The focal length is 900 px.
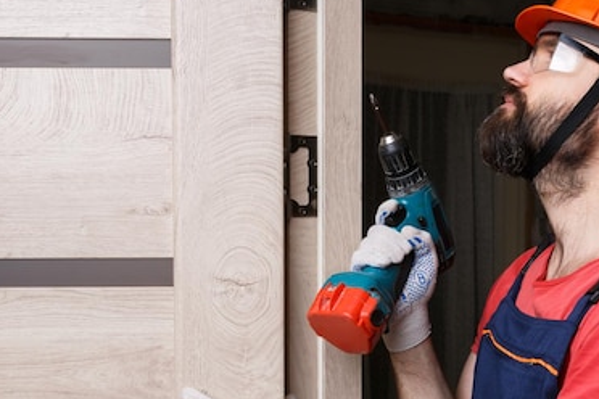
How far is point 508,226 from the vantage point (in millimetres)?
4979

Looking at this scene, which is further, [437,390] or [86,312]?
[437,390]

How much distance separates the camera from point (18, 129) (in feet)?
4.58

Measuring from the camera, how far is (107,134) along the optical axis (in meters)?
1.40

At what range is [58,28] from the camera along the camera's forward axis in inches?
54.9

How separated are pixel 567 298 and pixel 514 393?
0.17 meters

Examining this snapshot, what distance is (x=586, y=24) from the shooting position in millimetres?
1463

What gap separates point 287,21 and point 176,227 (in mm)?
367

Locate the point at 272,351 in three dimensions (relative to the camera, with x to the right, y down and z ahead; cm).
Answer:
(-4, 24, 140)

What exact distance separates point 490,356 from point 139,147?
654 millimetres

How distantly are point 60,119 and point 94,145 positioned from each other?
0.06 metres

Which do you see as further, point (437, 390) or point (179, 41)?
point (437, 390)

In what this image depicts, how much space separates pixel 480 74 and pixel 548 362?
12.5 ft

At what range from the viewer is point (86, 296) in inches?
55.0

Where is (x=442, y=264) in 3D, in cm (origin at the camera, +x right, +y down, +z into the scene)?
(25, 12, 160)

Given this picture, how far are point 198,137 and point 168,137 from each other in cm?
5

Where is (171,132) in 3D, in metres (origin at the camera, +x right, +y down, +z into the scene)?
(-0.20, -0.10, 1.40)

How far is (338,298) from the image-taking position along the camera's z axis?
4.32 feet

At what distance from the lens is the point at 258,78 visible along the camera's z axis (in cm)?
139

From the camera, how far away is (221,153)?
1389mm
